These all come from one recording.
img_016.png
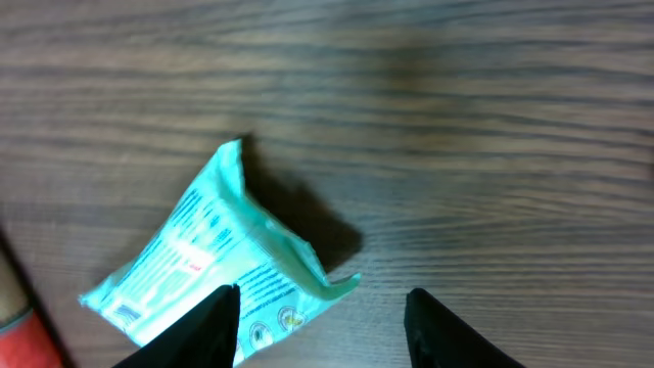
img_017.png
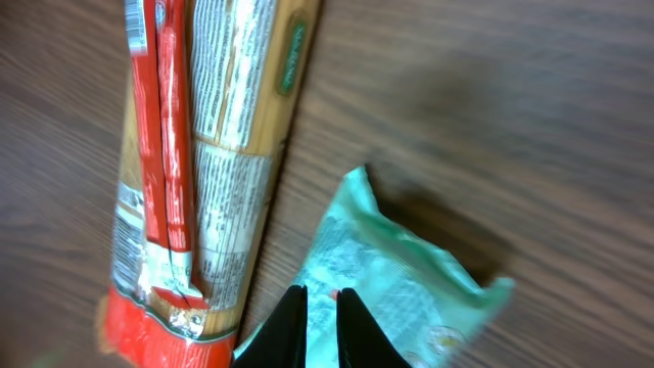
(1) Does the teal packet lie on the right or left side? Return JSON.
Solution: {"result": "right"}
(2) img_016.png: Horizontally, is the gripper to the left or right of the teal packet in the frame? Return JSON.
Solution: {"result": "right"}
